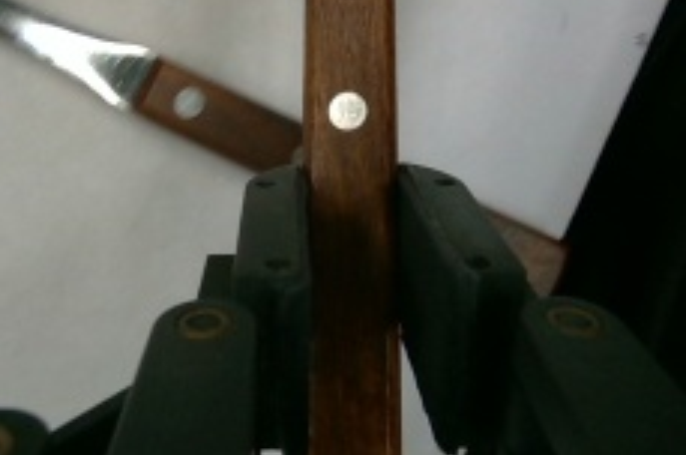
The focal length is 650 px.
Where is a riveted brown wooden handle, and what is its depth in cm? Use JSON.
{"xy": [351, 130], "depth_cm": 8.8}
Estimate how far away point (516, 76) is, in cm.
15.0
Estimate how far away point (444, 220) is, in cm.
8.1
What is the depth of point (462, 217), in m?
0.082
